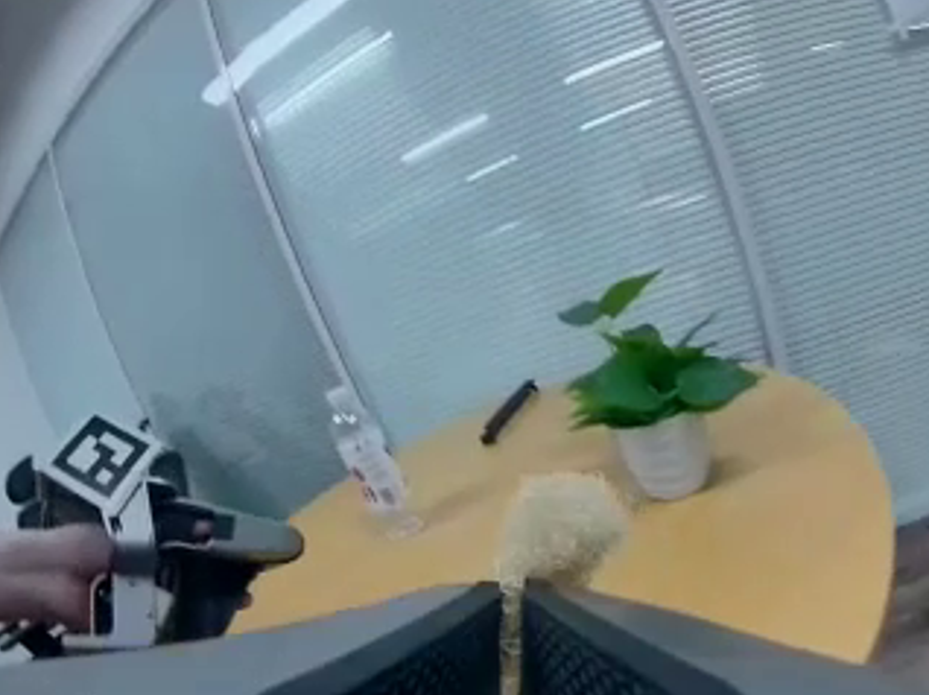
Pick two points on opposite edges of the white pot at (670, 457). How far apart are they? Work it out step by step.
Physical size ≈ 8.4 cm
Opposite edges: (628, 468), (708, 449)
Size in pixels = √((708 − 628)² + (468 − 449)²) = 82 px
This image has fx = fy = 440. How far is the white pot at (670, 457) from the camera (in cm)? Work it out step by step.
Distance = focal length × physical size / size in pixels = 440 × 8.4 / 82 = 45.1 cm
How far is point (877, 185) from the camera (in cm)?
81.0
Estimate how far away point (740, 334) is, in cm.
97.8
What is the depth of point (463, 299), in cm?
110.6
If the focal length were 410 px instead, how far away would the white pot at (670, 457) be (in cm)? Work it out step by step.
Distance = focal length × physical size / size in pixels = 410 × 8.4 / 82 = 42.0 cm
